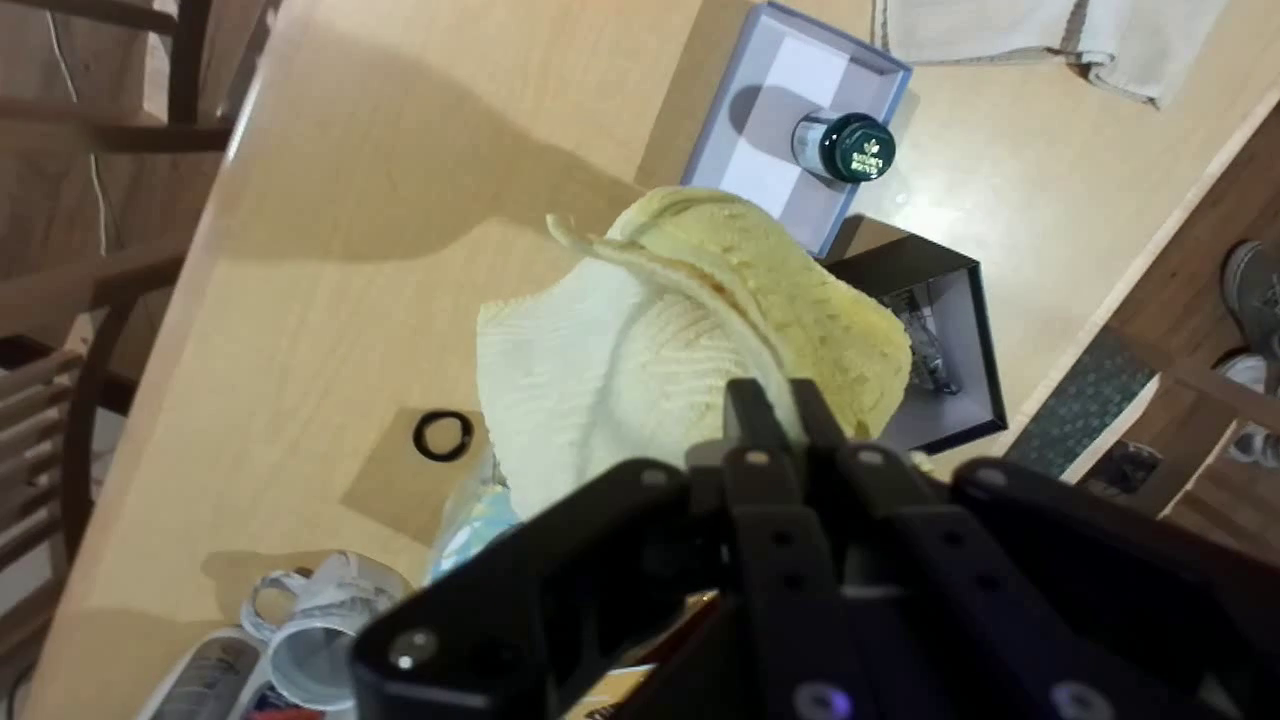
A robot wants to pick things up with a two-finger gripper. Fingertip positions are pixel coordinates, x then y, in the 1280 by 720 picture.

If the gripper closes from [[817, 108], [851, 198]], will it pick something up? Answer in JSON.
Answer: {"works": true}

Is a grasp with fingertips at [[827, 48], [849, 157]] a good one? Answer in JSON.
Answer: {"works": false, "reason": "finger_hits_object"}

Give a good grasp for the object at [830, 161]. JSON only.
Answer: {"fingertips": [[833, 193], [863, 97]]}

